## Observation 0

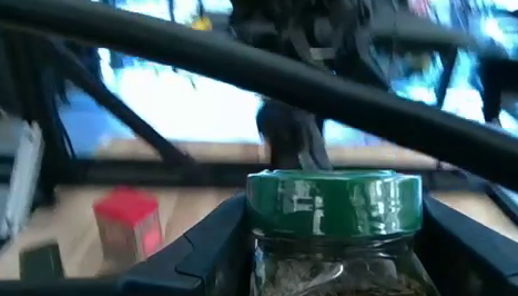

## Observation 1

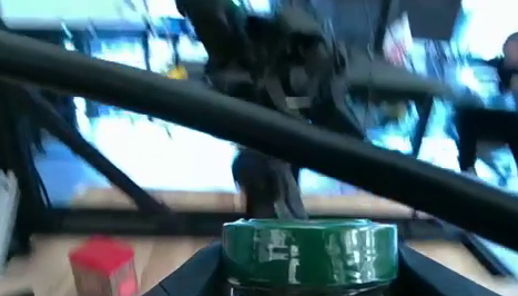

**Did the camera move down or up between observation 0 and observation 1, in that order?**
up

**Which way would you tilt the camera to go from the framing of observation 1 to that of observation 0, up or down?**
down

